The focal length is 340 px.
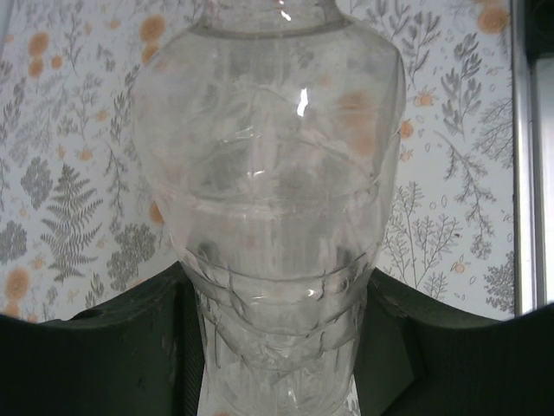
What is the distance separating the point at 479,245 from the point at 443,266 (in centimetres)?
3.7

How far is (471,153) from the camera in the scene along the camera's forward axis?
32.7 cm

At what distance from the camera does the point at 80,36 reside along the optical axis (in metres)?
0.50

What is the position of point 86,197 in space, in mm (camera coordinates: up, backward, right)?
(15, -441, -246)

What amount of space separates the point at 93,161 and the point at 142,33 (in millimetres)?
190

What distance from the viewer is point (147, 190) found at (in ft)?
1.37

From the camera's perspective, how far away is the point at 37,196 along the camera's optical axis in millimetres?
464

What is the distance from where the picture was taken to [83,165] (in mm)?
451

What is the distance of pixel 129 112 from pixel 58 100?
0.13 m

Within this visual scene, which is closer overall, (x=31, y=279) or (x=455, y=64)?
(x=455, y=64)

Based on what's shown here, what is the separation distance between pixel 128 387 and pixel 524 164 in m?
0.37

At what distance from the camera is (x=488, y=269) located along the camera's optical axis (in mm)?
306

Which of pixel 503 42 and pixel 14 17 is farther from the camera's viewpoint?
pixel 14 17

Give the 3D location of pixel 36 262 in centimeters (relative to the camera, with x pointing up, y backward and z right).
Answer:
(-7.1, -44.4, -31.4)

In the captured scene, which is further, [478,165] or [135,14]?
[135,14]

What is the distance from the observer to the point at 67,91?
483 mm

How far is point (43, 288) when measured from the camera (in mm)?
434

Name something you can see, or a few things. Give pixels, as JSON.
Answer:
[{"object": "clear bottle", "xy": [268, 173]}]
